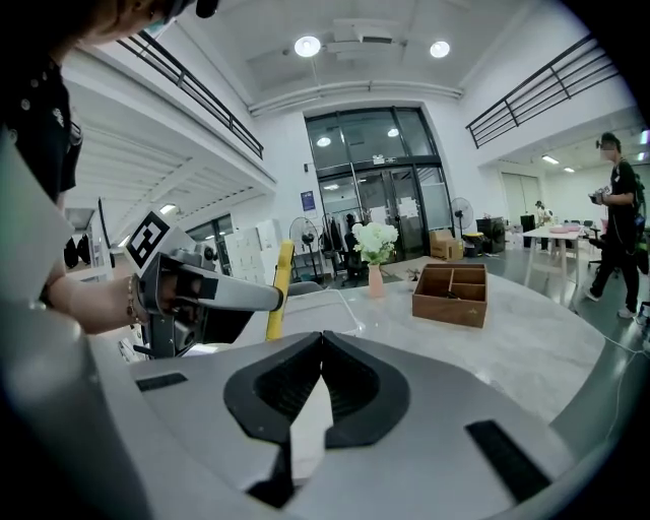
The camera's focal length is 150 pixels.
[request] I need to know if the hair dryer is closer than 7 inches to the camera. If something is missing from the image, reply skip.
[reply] skip
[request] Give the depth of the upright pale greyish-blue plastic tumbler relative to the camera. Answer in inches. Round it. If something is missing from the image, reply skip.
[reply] skip
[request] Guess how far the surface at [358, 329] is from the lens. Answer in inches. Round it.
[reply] 12 inches
